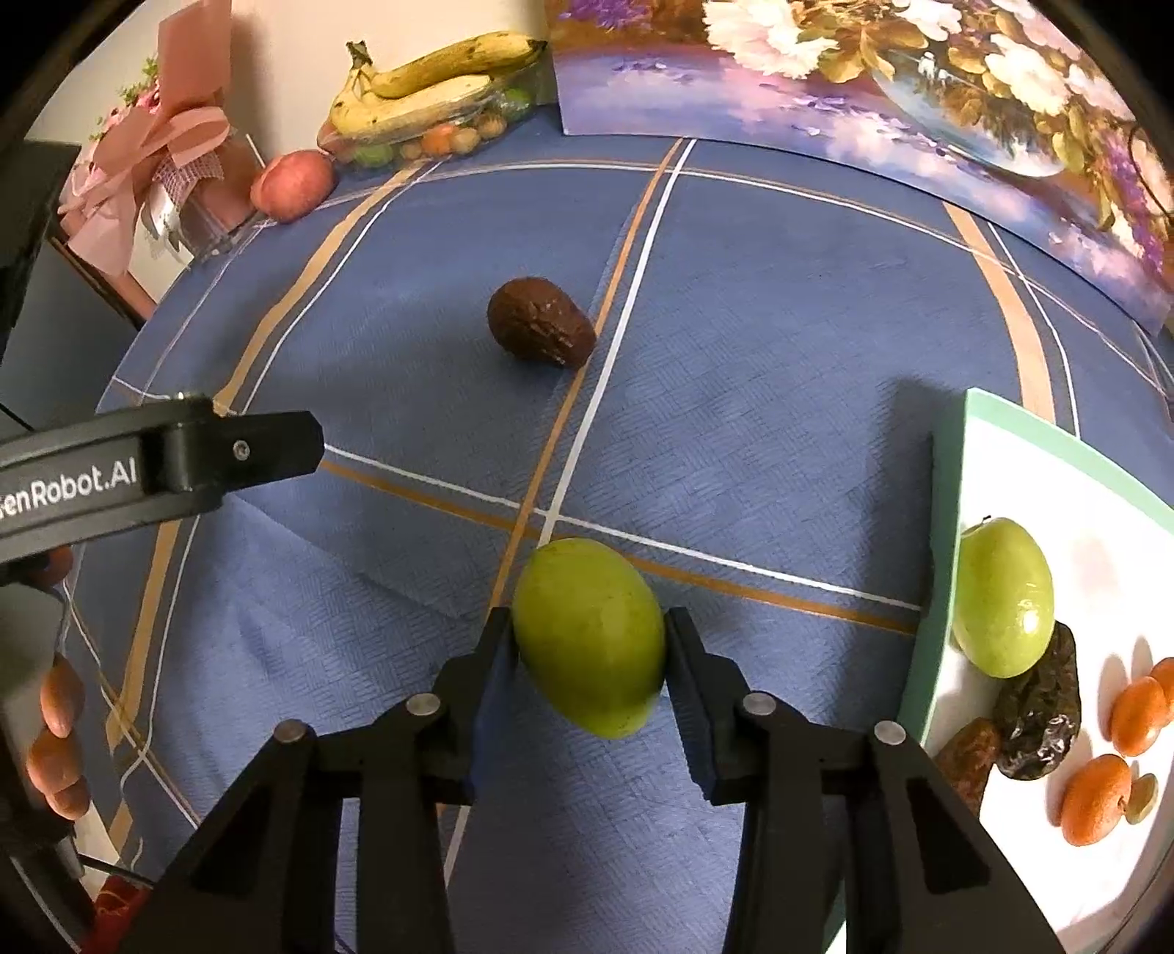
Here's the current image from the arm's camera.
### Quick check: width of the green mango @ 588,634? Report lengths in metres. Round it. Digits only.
0.04

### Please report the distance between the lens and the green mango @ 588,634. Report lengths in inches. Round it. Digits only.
4

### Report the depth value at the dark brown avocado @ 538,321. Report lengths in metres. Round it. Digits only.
0.15

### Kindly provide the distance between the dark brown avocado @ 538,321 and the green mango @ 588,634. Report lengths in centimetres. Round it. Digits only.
11

